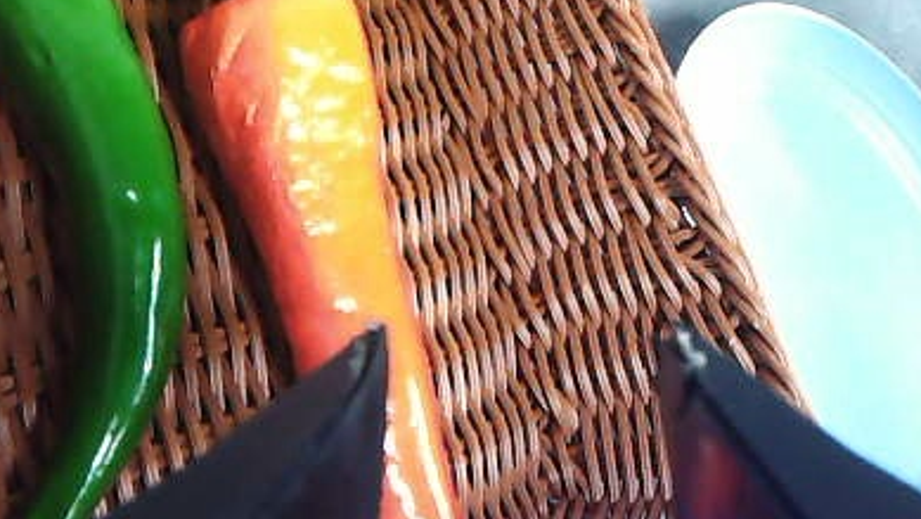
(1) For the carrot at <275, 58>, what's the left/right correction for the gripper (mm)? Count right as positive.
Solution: -53
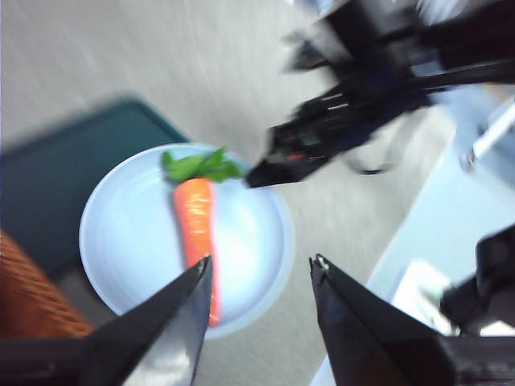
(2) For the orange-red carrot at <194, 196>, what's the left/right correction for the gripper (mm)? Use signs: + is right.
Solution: -77
